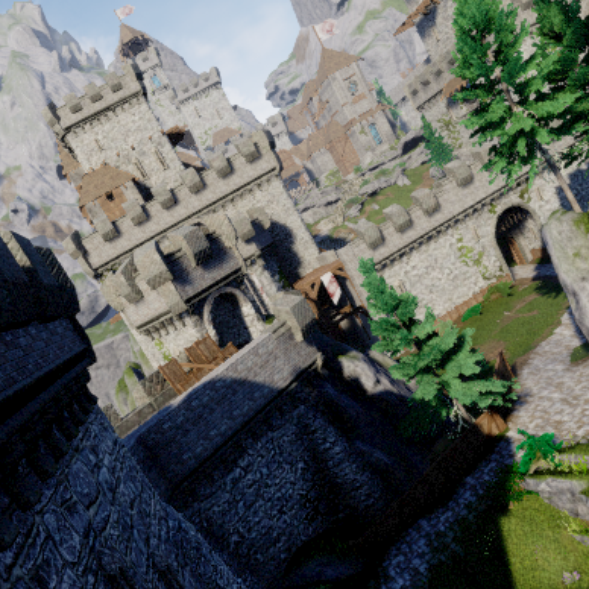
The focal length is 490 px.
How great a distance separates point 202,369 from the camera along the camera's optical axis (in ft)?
80.4

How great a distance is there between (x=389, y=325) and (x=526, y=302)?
2371cm

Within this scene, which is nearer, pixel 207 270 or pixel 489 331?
pixel 207 270

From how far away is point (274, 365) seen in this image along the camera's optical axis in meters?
23.2

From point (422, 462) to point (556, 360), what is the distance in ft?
31.4

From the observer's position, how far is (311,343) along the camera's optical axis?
25.3 metres

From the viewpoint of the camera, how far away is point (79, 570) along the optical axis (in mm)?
5814

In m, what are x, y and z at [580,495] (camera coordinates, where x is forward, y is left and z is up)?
(16.34, -9.33, -6.70)

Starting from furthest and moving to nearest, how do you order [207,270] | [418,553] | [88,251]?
[88,251] → [207,270] → [418,553]

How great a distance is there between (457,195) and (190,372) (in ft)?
104

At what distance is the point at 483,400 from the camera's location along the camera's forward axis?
21.4 m

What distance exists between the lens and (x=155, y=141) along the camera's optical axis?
186 ft

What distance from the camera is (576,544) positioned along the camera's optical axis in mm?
16313

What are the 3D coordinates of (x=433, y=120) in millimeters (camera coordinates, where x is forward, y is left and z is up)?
(74604, -19408, 24389)

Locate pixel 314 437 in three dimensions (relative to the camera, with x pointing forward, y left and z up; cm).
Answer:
(2386, -95, -724)

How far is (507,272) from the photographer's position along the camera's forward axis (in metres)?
47.5

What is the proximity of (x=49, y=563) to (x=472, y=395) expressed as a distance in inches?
759

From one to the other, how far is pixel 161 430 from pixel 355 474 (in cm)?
1043

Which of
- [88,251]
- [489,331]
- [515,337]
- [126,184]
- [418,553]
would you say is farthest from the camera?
[126,184]

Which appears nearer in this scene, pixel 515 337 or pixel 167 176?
pixel 515 337

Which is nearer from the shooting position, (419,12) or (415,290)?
(415,290)

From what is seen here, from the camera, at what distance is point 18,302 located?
7134 mm

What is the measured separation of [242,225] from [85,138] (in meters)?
25.6
